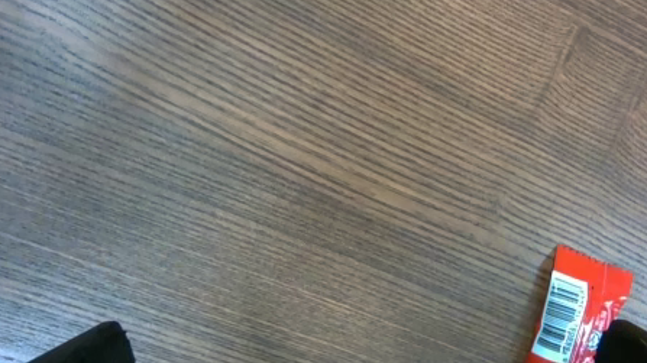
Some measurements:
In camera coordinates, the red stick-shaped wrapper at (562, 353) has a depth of 17.1 centimetres.
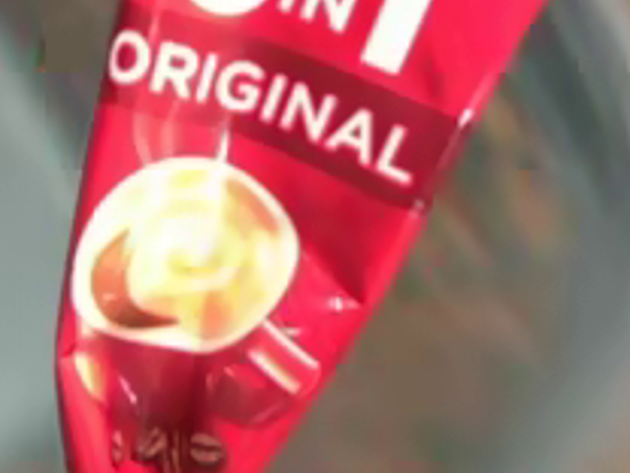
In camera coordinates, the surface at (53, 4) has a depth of 41.2 centimetres.
